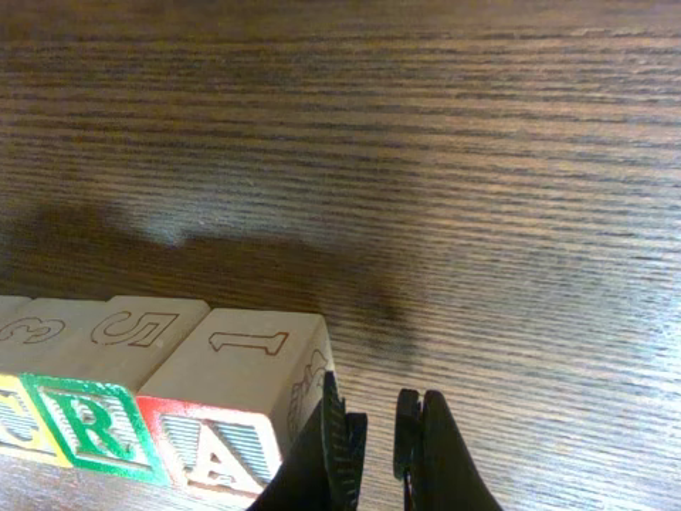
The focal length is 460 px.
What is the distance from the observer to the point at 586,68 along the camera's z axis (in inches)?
2.70

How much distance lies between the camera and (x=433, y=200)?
8.6cm

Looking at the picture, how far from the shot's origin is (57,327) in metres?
0.115

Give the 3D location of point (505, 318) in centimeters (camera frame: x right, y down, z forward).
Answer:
(3.4, 1.3, 9.3)

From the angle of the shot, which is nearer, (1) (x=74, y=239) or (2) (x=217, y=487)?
(2) (x=217, y=487)

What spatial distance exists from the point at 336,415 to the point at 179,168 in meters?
0.061

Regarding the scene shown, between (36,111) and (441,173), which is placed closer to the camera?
(441,173)

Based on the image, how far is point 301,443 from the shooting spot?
0.228ft

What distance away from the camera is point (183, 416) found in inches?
3.48

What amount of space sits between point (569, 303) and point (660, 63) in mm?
43

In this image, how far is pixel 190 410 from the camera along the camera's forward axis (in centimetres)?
8.7

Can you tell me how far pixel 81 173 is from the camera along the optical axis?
0.357 ft

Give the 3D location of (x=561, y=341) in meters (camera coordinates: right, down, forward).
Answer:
(0.044, 0.017, 0.091)

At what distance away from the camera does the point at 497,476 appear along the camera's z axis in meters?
0.114

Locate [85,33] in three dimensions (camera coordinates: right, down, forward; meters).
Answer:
(-0.050, -0.044, 0.091)

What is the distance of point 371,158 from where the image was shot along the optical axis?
86 mm

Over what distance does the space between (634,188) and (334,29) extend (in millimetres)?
56

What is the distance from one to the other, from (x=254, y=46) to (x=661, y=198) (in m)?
0.074

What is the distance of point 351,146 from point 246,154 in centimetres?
2.2
